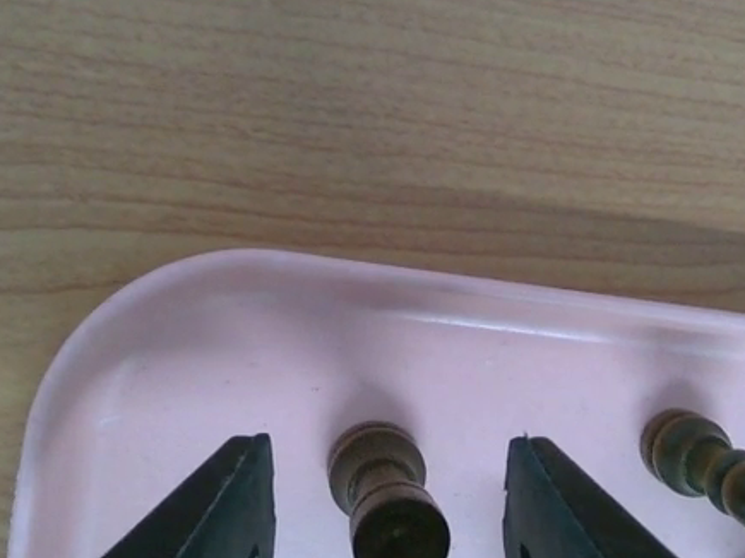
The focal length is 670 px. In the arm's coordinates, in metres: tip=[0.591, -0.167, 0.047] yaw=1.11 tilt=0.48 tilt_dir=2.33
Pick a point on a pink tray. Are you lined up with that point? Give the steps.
Pink tray: pixel (293, 346)
Where the gripper would land: (392, 479)
Offset right in the picture ~ -0.013 m
Offset up in the picture ~ 0.016 m
Picture right, in the arm's axes = (cos(yaw), sin(yaw)) = (cos(1.11), sin(1.11)) = (0.445, 0.896)
Picture up, in the arm's axes = (-sin(yaw), cos(yaw)) = (-0.896, 0.445)
Move = offset right * picture right + offset up * picture up = -0.013 * (0.445, 0.896) + 0.016 * (-0.896, 0.445) = (-0.020, -0.005) m
Goal = tip + move = (0.591, -0.167) + (-0.020, -0.005) = (0.571, -0.172) m
Length of the move = sqrt((-0.020)**2 + (-0.005)**2) = 0.021 m
Lined up (within 0.02 m)? 0.021 >= 0.02, so no
